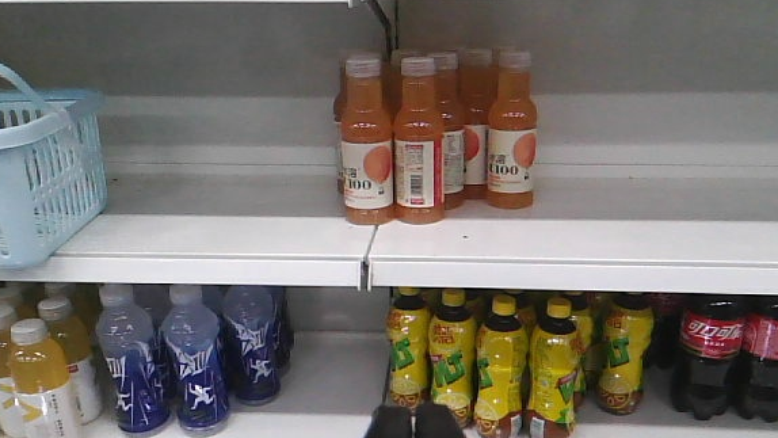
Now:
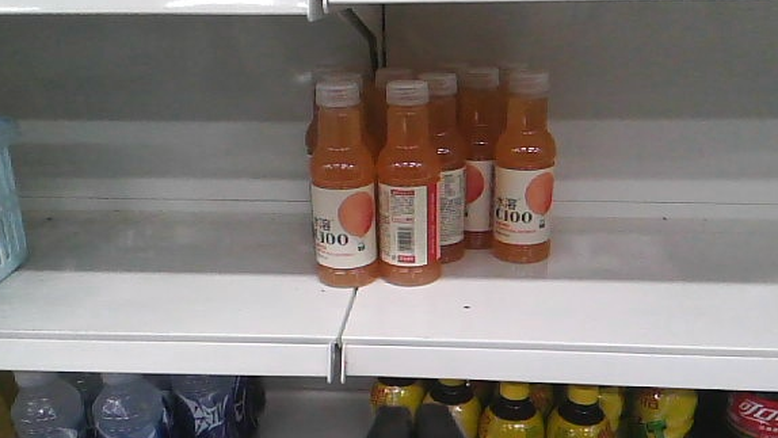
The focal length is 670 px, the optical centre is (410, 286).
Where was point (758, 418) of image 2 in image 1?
[703, 334]
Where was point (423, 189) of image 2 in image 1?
[430, 143]
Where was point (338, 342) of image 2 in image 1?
[365, 260]
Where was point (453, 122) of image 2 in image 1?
[454, 92]
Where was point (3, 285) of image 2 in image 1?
[92, 224]
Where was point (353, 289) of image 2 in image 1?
[374, 226]
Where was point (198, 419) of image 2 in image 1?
[244, 341]
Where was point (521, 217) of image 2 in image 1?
[509, 170]
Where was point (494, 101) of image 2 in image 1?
[487, 75]
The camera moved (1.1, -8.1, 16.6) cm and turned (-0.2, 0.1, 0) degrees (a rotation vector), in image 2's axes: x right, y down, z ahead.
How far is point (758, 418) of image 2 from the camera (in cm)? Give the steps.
Same point in image 1: (703, 334)
Lens distortion: small
With the camera's turn undone = (703, 334) rotated by (0.2, -0.1, 0) degrees = (702, 332)
Shift in y = 332 - 418 = -86 px
Pixels from centre = 332 - 286 = 46 px
Depth = (focal length · move down - pixels from centre · move ahead) / shift = (670 · (-8.1) - 46 · 16.6) / (-86) = (-5427 - 763.6) / (-86) = -6190.6 / (-86) = 72.0 cm
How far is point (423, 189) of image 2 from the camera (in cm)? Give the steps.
Same point in image 1: (430, 143)
Lens distortion: small
With the camera's turn undone = (430, 143) rotated by (0.2, -0.1, 0) degrees = (429, 141)
Shift in y = 141 - 189 = -48 px
Pixels from centre = 141 - 286 = -145 px
Depth = (focal length · move down - pixels from centre · move ahead) / shift = (670 · (-8.1) - (-145) · 16.6) / (-48) = (-5427 - (-2407)) / (-48) = -3020 / (-48) = 62.9 cm
